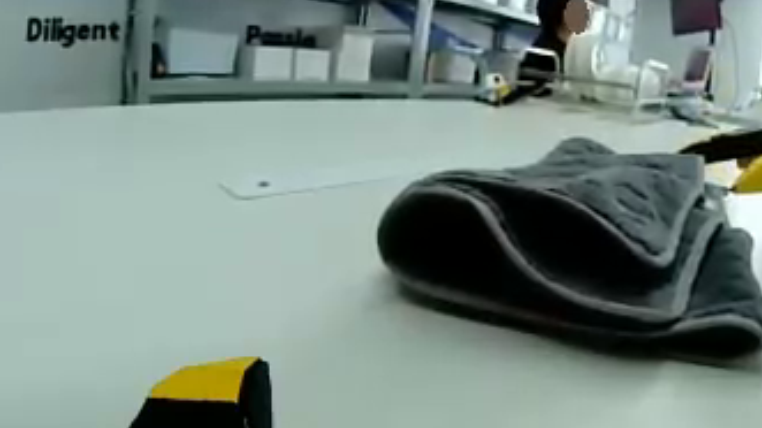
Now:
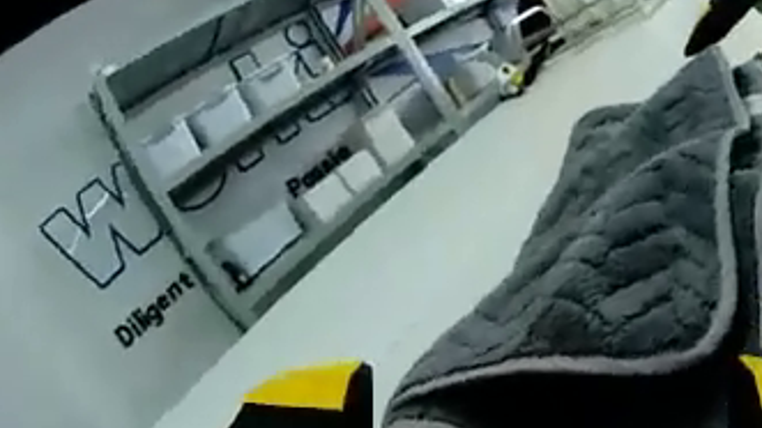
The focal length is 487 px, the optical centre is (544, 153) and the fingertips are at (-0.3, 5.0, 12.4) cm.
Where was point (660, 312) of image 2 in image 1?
[639, 227]
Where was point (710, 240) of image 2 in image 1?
[667, 226]
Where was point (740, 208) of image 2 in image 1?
[691, 224]
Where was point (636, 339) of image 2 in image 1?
[628, 228]
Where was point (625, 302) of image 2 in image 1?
[623, 212]
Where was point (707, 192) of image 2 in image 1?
[675, 207]
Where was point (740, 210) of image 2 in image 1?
[690, 225]
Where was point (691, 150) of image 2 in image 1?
[676, 182]
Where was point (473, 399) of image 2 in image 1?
[510, 200]
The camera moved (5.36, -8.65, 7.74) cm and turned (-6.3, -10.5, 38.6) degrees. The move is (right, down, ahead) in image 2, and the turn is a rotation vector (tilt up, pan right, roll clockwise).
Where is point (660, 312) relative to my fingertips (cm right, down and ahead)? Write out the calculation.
Same point in image 1: (639, 227)
Lens distortion: small
With the camera's turn undone = (639, 227) rotated by (6.3, 10.5, -38.6) degrees = (739, 70)
Shift in y = 70 - 312 = -242 px
Pixels from centre = 70 - 153 = -83 px
Depth = (focal length · move down - pixels from centre · move ahead) / shift = (487 · (-8.65) - (-83) · 7.74) / (-242) = (-4212.55 - (-642.42)) / (-242) = -3570.13 / (-242) = 14.8 cm
Right of the camera ≈ 3.7 cm
Down from the camera ≈ 5.1 cm
From the fingertips = (right, down, depth) - fingertips = (3.7, 5.1, 14.8) - (-0.3, 5.0, 12.4) = (4.0, 0.1, 2.4) cm
Would the fingertips close on that exact spot? no
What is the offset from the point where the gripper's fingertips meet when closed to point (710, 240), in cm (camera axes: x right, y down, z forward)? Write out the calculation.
Same point in image 1: (667, 226)
Lens distortion: small
With the camera's turn undone = (667, 226) rotated by (6.3, 10.5, -38.6) degrees = (764, 50)
Shift in y = 50 - 240 = -190 px
Pixels from centre = 50 - 153 = -103 px
Depth = (focal length · move down - pixels from centre · move ahead) / shift = (487 · (-8.65) - (-103) · 7.74) / (-190) = (-4212.55 - (-797.22)) / (-190) = -3415.33 / (-190) = 18.0 cm
Right of the camera ≈ 6.4 cm
Down from the camera ≈ 3.4 cm
From the fingertips = (right, down, depth) - fingertips = (6.4, 3.4, 18.0) - (-0.3, 5.0, 12.4) = (6.7, -1.6, 5.6) cm
Would the fingertips close on that exact spot? no
